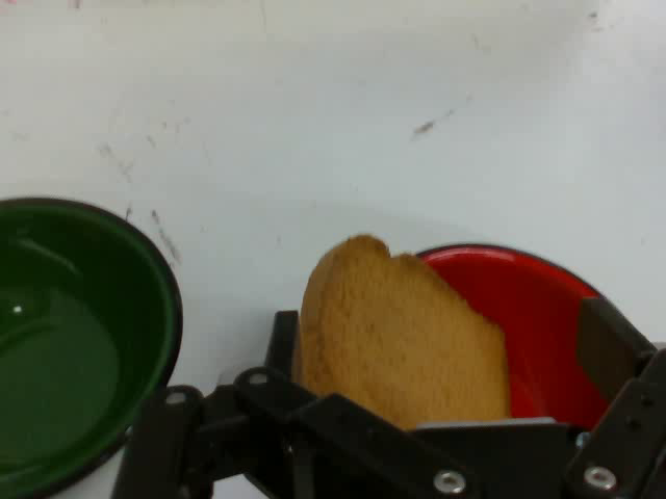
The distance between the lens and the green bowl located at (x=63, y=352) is 32.0 cm.
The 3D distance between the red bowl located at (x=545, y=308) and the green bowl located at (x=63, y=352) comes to 24.1 cm.
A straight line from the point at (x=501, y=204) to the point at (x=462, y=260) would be 12.1 cm long.
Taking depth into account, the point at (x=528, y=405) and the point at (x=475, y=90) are 25.2 cm apart.
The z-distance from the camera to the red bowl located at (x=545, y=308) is 31.0 cm.
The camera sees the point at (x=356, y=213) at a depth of 39.6 cm.
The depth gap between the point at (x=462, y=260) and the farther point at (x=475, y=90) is 16.9 cm.
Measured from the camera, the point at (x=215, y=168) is 40.5 cm away.
